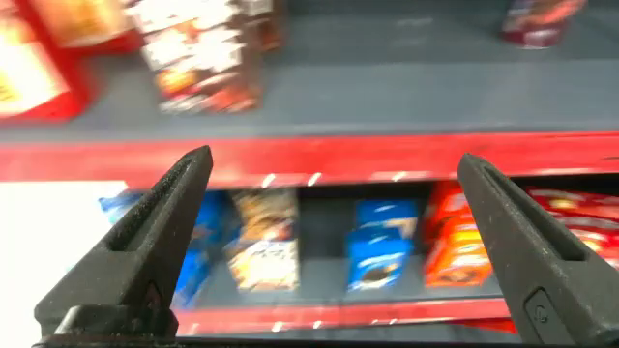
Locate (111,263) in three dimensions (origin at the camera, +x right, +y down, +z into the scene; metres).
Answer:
(-0.046, 0.020, 0.073)

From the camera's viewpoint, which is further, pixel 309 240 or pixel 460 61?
pixel 309 240

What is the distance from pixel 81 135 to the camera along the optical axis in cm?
29.0

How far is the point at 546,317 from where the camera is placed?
0.250ft

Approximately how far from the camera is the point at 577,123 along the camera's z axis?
0.989 ft

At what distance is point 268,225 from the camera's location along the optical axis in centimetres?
50.7

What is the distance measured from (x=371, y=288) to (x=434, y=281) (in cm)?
11.6

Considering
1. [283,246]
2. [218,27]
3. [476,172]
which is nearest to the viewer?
[476,172]

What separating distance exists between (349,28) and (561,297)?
44.4cm

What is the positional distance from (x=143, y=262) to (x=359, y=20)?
477mm

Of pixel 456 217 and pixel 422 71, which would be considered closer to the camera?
pixel 422 71

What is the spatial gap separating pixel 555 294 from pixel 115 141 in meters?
0.320

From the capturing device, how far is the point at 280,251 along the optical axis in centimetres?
50.0

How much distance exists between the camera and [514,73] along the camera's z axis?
363 mm

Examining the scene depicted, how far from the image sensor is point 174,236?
0.302 ft

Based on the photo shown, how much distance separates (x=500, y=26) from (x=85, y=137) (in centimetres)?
54.1

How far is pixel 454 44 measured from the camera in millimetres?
413

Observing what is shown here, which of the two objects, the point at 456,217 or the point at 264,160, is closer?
the point at 264,160

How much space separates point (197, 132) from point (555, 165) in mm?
338

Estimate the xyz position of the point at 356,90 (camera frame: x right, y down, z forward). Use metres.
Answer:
(0.050, -0.093, 0.338)

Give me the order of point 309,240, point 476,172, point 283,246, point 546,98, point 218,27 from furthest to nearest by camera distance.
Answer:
1. point 309,240
2. point 283,246
3. point 546,98
4. point 218,27
5. point 476,172

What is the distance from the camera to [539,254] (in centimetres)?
7.9

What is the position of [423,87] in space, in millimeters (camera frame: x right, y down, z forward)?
(122, -98, 341)
